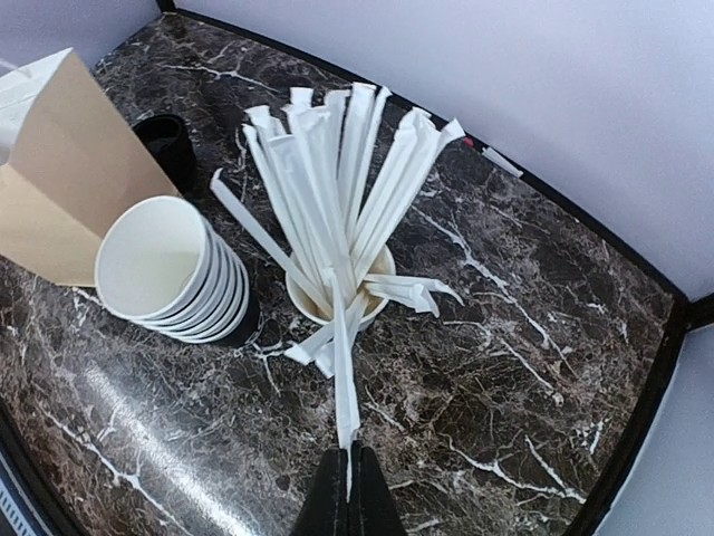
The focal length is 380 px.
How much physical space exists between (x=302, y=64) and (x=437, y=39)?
237 millimetres

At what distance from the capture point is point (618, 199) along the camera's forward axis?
0.402m

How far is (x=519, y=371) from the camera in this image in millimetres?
375

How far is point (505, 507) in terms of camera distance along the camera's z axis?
0.322 m

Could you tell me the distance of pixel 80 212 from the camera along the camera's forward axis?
0.250 metres

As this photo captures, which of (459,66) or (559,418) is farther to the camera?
(459,66)

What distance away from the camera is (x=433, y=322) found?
0.399 meters

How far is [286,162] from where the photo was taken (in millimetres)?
243

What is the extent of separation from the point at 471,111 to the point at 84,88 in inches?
17.97

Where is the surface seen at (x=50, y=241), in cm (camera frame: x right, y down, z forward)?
(-28.3, -2.6, 28.9)

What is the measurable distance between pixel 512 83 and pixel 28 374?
736mm

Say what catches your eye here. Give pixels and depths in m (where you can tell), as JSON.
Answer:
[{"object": "white wrapped straw", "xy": [344, 380]}, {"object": "straw cup", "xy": [299, 298], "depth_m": 0.303}]

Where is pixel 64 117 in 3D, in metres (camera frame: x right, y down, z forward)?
(-0.212, -0.113, 0.217)

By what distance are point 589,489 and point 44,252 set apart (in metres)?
0.649

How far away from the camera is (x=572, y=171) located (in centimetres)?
43.0

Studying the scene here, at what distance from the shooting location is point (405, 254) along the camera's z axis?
42.9 cm

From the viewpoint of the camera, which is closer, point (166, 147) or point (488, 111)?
point (166, 147)

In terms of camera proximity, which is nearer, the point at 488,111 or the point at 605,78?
the point at 605,78
